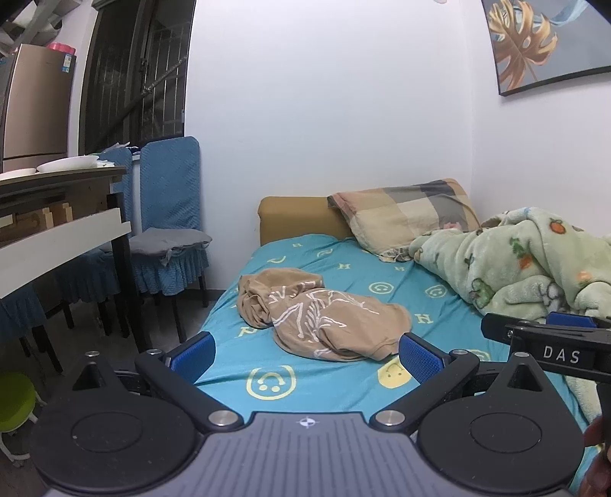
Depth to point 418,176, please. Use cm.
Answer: I'd estimate 132.4 cm.
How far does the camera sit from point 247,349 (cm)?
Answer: Roughly 49.6 cm.
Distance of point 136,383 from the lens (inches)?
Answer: It's roughly 3.2 in from the lens.
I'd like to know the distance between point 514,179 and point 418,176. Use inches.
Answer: Straight line: 19.9 in.
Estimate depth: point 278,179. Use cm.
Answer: I'd estimate 135.0 cm.
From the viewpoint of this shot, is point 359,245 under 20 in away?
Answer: Nope
